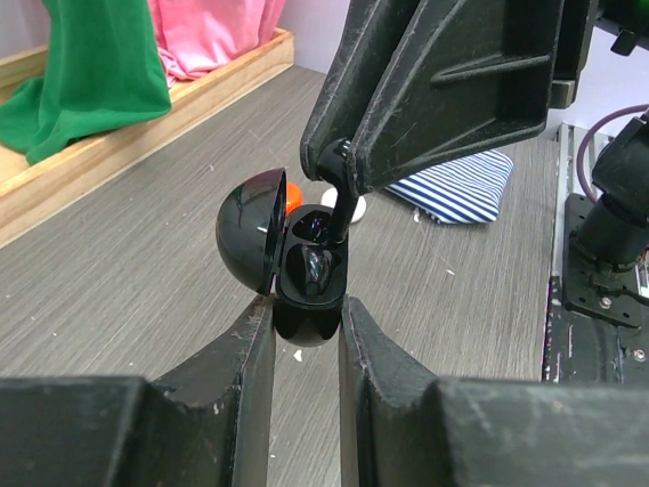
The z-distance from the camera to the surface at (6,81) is 22 inches.
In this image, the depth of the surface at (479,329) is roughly 16 inches.
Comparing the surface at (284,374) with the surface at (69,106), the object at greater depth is the surface at (69,106).
